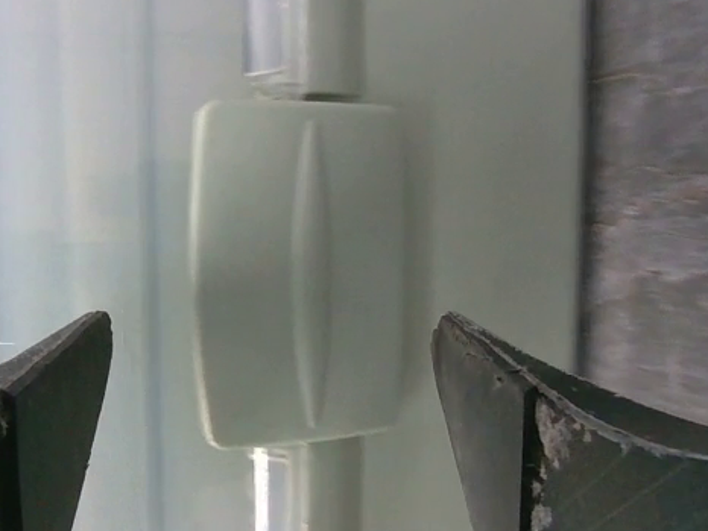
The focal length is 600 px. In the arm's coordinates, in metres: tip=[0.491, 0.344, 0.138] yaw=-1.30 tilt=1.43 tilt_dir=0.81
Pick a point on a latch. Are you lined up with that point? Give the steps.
Latch: at (300, 272)
Going straight down, the gripper lands at: (652, 322)
Gap right in the image ~ -0.003 m
Gap up in the image ~ 0.013 m
Image right, in the arm's axes = (cos(yaw), sin(yaw)) = (cos(-1.30), sin(-1.30)) = (0.267, -0.964)
Image up, in the arm's axes = (-sin(yaw), cos(yaw)) = (0.964, 0.267)
Move = gap right * image right + gap up * image up = -0.003 * (0.267, -0.964) + 0.013 * (0.964, 0.267) = (0.012, 0.006) m
New position = tip + move = (0.491, 0.344) + (0.012, 0.006) = (0.503, 0.350) m
Distance to move = sqrt(0.012**2 + 0.006**2) = 0.013 m
Lined up (within 0.02 m)? 0.013 < 0.02, so yes
